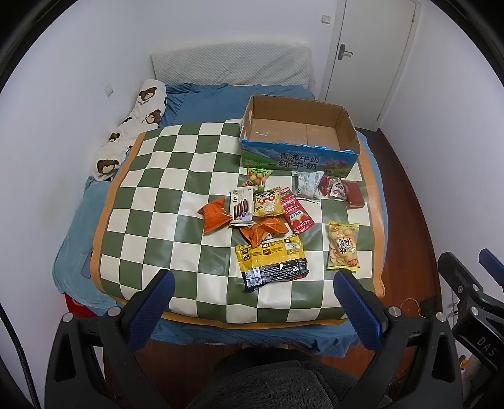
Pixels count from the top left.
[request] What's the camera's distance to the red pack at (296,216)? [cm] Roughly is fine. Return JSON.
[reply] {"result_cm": 49}
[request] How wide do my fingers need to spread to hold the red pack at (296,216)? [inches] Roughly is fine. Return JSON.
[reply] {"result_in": 2}
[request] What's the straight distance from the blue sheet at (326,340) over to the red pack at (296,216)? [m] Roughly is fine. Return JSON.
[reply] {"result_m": 0.52}
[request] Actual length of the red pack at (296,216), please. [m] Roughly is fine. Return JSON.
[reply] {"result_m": 0.13}
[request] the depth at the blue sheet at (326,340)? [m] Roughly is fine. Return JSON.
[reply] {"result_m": 0.60}
